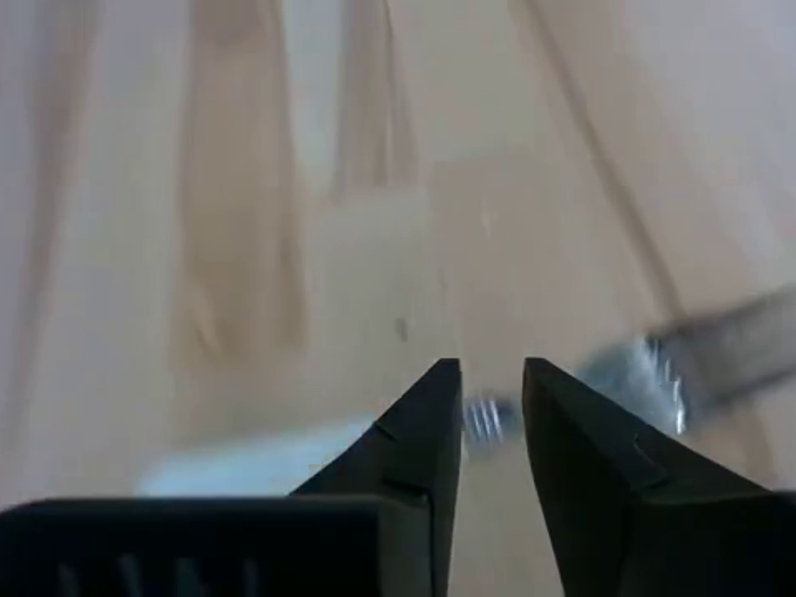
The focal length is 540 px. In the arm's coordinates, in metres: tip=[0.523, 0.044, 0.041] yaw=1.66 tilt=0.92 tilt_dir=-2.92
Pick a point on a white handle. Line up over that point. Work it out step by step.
White handle: pixel (247, 468)
Going straight down, the gripper lands at: (514, 431)
Gap right in the image ≈ -0.070 m
Gap up in the image ≈ -0.008 m
Image right, in the arm's axes = (cos(yaw), sin(yaw)) = (cos(1.66), sin(1.66)) = (-0.089, 0.996)
Image up, in the arm's axes = (-sin(yaw), cos(yaw)) = (-0.996, -0.089)
Move = gap right · image right + gap up · image up = -0.070 · (-0.089, 0.996) + (-0.008) · (-0.996, -0.089) = (0.014, -0.069) m
New position = tip + move = (0.523, 0.044) + (0.014, -0.069) = (0.537, -0.025) m
Length of the move = √(0.014² + (-0.069)²) = 0.070 m
Lined up to begin with (within 0.02 m)? 0.070 ≥ 0.02, so no
